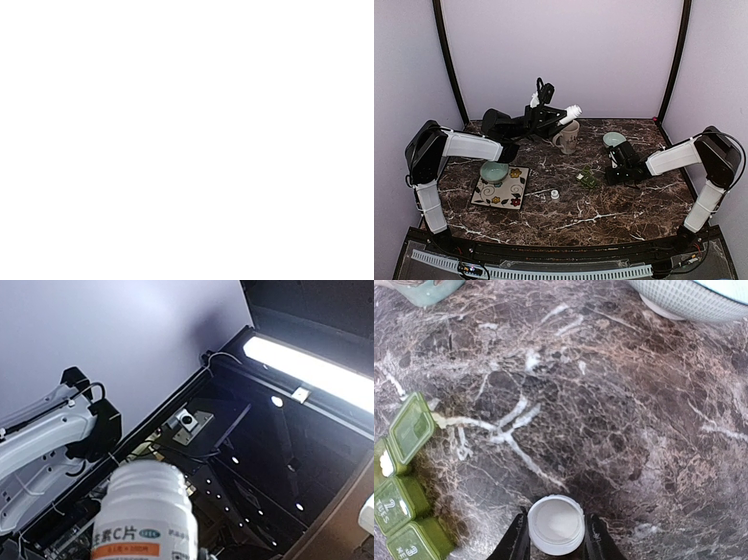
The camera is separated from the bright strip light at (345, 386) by 23.0 inches.
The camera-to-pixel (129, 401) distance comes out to 31.9 inches.
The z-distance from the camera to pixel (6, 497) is 16.9 inches.
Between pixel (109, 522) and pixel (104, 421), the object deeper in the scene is pixel (104, 421).
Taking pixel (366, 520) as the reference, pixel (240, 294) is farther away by 16.0 inches.
